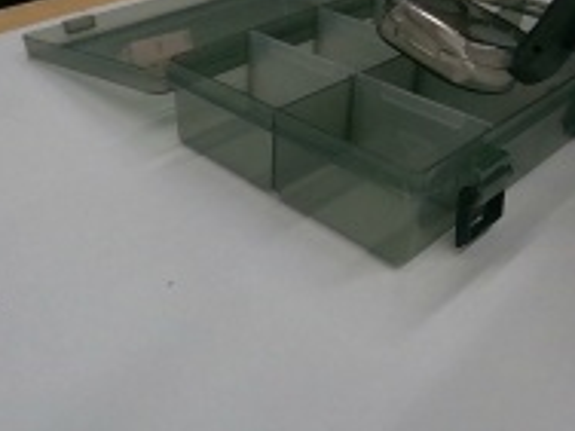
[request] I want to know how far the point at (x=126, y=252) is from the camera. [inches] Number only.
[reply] 10
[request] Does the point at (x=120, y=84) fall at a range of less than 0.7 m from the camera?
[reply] Yes.
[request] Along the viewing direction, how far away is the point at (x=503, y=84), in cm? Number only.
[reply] 25
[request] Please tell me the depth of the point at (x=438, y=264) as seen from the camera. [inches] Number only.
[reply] 10
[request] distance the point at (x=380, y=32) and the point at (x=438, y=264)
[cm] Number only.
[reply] 10
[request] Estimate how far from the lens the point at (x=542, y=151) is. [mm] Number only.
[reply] 297
